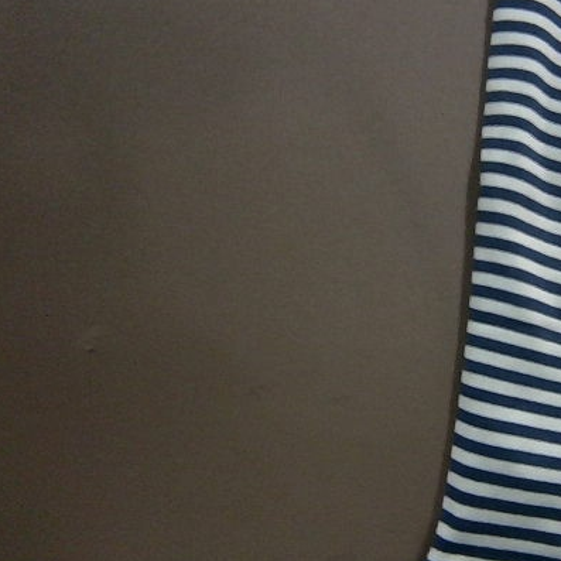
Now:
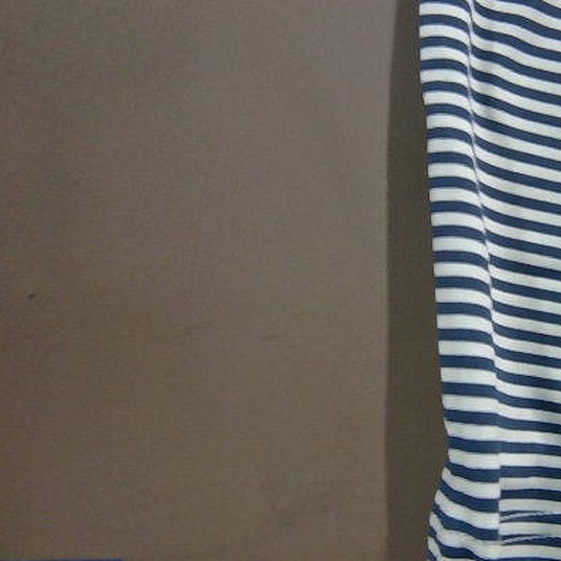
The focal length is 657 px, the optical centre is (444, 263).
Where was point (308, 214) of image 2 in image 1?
[384, 265]
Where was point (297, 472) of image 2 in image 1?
[367, 546]
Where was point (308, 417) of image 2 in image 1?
[380, 486]
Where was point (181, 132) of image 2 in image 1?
[252, 177]
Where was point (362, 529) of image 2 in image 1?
out of view
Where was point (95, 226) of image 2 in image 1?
[160, 276]
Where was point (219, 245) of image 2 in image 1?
[289, 298]
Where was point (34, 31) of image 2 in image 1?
[102, 69]
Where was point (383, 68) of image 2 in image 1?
[466, 110]
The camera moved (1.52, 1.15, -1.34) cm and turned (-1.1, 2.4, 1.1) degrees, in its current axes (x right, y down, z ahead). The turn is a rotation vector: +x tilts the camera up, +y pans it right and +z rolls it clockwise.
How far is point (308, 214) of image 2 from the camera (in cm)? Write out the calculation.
Match in image 1: (384, 265)
Lens distortion: small
With the camera's turn undone = (384, 265) rotated by (1.1, -2.4, -1.1) degrees = (356, 254)
Disparity in x = 356 − 308 = 48 px
Pixels from centre = 356 − 444 = -88 px
Depth = (focal length × move right − pixels from centre × move ahead) ÷ disparity = (657 × 1.52 − (-88) × (-1.34)) ÷ 48 = (998.64 − 117.92) ÷ 48 = 880.72 ÷ 48 = 18.3 cm
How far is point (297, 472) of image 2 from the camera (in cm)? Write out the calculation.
Match in image 1: (367, 546)
Lens distortion: small
With the camera's turn undone = (367, 546) rotated by (1.1, -2.4, -1.1) degrees = (345, 534)
Disparity in y = 534 − 472 = 62 px
Pixels from centre = 534 − 263 = 271 px
Depth = (focal length × move down − pixels from centre × move ahead) ÷ disparity = (657 × 1.15 − 271 × (-1.34)) ÷ 62 = (755.55 − (-363.14)) ÷ 62 = 1118.69 ÷ 62 = 18.0 cm
